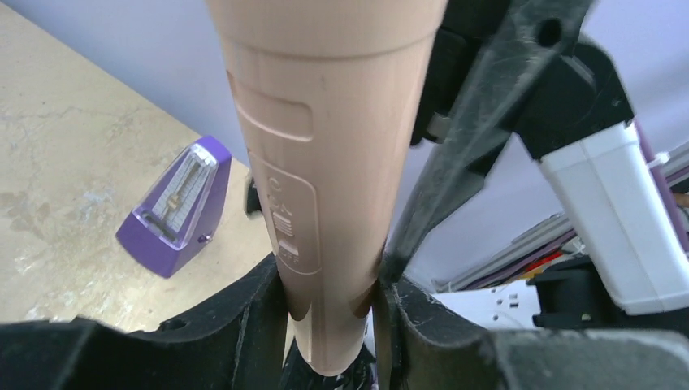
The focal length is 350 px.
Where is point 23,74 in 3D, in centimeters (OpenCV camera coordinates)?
(-49.3, -18.7, 52.2)

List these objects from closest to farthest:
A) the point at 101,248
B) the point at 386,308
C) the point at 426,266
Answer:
the point at 386,308 < the point at 101,248 < the point at 426,266

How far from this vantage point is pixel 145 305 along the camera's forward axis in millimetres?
440

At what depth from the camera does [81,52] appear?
2.076ft

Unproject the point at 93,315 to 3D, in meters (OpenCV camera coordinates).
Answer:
(-0.299, 0.137, 0.403)

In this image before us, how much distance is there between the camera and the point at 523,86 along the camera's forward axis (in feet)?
0.327

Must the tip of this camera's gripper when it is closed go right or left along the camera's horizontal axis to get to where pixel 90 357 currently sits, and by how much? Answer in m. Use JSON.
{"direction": "left", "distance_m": 0.018}

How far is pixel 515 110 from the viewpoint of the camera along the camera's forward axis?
0.347 feet

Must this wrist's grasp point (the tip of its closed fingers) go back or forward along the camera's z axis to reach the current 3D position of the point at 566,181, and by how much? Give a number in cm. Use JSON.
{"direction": "forward", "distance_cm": 8.7}

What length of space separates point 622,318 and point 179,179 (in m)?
0.461

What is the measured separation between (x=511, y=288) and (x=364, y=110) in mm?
369

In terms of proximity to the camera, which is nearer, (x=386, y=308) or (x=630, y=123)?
(x=386, y=308)

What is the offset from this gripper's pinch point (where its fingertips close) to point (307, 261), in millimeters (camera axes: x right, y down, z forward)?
(-3, -8, -58)

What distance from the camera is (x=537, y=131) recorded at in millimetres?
215

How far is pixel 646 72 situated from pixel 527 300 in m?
0.374

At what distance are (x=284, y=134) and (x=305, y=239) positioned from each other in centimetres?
3.0

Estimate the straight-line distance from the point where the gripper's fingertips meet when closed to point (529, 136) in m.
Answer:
0.153

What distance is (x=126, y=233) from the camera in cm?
45.3

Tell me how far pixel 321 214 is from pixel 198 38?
615mm

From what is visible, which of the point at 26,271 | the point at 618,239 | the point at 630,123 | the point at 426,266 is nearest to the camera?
the point at 630,123

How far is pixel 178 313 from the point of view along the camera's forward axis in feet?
1.503

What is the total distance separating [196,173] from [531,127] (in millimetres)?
336

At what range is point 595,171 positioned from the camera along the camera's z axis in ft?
0.745

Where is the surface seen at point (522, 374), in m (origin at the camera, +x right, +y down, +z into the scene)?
(0.016, 0.017, 0.033)

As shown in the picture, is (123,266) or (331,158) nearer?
(331,158)

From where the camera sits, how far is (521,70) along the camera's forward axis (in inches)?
3.90
